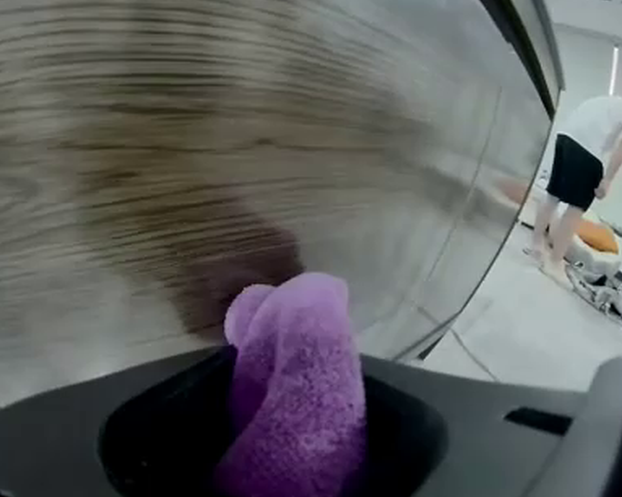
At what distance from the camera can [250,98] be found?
6.3cm

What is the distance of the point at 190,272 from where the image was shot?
8.5 centimetres

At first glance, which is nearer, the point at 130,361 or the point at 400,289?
the point at 130,361

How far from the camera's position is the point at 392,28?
3.06 inches

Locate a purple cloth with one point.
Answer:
(291, 413)

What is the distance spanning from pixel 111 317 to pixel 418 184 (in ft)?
0.564

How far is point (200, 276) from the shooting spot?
0.089m

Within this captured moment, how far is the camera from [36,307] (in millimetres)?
51

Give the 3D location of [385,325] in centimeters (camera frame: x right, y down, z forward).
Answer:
(8.2, 8.4, 26.7)

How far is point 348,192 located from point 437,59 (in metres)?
0.087

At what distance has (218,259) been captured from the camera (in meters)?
0.090

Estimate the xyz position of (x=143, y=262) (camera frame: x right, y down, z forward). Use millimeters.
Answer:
(-56, 6, 70)

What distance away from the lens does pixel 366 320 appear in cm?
22.1

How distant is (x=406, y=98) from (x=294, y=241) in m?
0.085

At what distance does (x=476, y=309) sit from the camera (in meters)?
0.972

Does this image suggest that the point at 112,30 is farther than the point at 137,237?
No

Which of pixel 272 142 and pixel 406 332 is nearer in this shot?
pixel 272 142

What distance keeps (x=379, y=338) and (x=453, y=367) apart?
0.622m

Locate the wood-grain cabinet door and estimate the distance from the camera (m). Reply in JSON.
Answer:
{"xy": [143, 124], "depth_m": 0.050}
